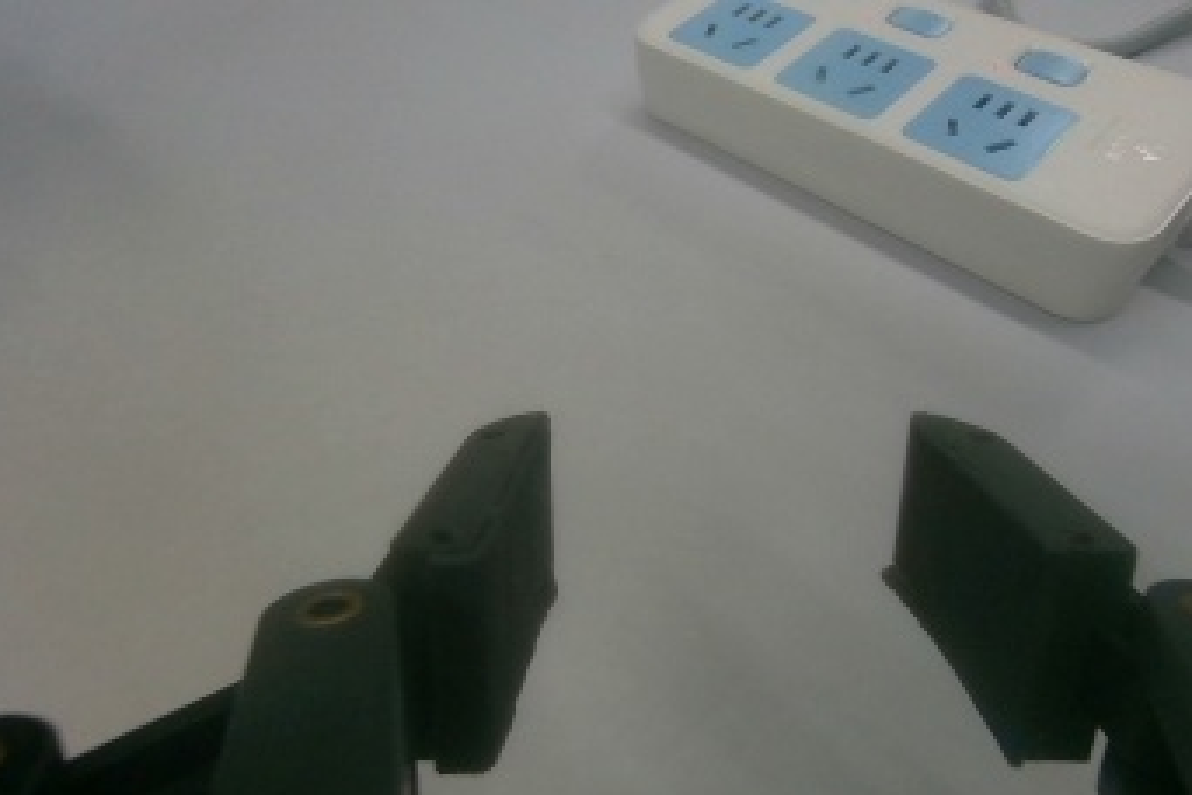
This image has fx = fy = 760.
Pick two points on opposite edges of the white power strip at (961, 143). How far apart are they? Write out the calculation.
Real span ≈ 16.1 cm
Edge pixels: (640, 36), (1186, 218)
Apparent span = √((1186 − 640)² + (218 − 36)²) = 576 px
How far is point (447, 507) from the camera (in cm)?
7.8
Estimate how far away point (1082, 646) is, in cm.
7.1
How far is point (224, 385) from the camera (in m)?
0.211
